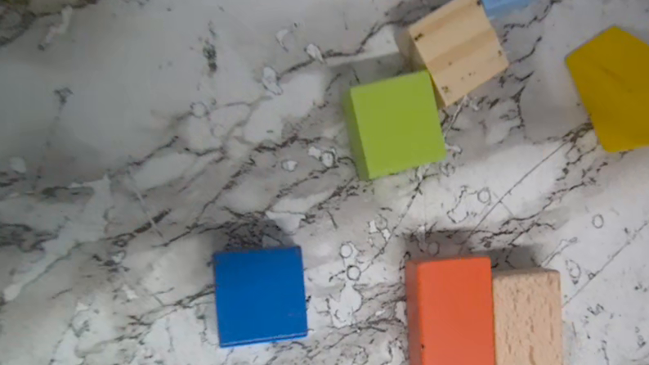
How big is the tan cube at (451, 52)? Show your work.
Actual size ≈ 3.0 cm
Opposite edges: (424, 69), (493, 27)
Size in the image = √((493 − 424)² + (69 − 27)²) = 81 px
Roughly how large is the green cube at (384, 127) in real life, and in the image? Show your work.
Actual size ≈ 3.2 cm
Opposite edges: (351, 135), (438, 115)
Size in the image = √((438 − 351)² + (135 − 115)²) = 89 px
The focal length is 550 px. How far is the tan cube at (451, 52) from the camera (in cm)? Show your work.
Distance = focal length × actual size ÷ size in the image = 550 × 3.0 ÷ 81 = 20.4 cm
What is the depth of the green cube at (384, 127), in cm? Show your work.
Distance = focal length × actual size ÷ size in the image = 550 × 3.2 ÷ 89 = 19.8 cm
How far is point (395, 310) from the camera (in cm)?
21.1
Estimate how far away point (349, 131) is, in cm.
20.2
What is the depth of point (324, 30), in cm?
20.0
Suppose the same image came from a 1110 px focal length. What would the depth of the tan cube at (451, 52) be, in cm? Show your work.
Distance = focal length × actual size ÷ size in the image = 1110 × 3.0 ÷ 81 = 41.1 cm
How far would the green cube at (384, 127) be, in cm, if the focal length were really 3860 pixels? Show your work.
Distance = focal length × actual size ÷ size in the image = 3860 × 3.2 ÷ 89 = 138.8 cm
